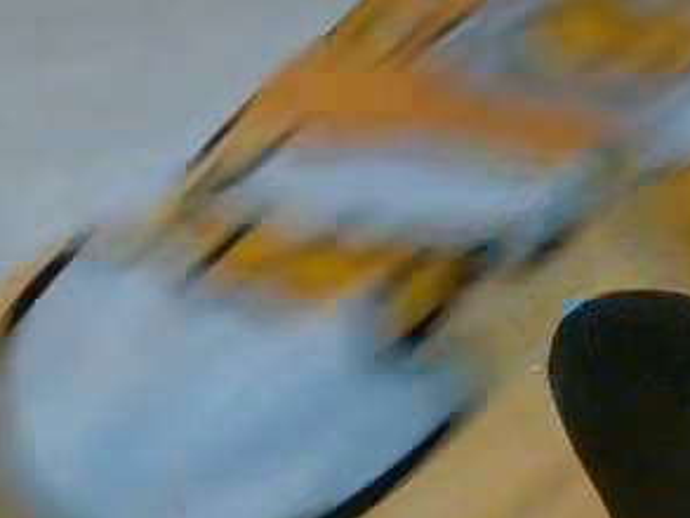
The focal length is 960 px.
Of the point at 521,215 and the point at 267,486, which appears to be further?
the point at 521,215

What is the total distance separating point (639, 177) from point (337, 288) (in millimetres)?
97

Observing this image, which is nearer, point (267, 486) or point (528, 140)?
point (267, 486)

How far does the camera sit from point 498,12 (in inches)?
17.03

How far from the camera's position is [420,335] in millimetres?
250

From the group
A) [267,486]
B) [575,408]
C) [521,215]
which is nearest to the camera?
[575,408]

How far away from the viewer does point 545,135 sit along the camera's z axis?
1.073 feet

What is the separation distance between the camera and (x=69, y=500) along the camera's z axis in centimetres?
21.9

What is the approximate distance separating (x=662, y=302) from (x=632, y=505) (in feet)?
0.065

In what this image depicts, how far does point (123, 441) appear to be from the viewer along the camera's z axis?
0.768ft

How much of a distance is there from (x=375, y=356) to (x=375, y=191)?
0.253ft

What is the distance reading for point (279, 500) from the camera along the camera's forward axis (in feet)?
0.706

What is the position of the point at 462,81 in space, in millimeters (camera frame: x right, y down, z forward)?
(43, -66, 371)

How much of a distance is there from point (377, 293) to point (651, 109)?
0.129 m

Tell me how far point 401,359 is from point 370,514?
51mm

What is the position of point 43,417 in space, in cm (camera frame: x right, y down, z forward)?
(-7.8, 4.2, 24.2)

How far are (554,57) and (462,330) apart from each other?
17.1 cm

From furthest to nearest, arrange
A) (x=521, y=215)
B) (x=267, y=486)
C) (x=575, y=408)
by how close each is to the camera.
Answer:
(x=521, y=215)
(x=267, y=486)
(x=575, y=408)

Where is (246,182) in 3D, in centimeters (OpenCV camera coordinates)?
(-3.5, -2.6, 33.1)

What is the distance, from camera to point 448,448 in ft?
0.705

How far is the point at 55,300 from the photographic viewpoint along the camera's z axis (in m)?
0.284

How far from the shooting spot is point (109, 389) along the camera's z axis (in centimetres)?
25.0
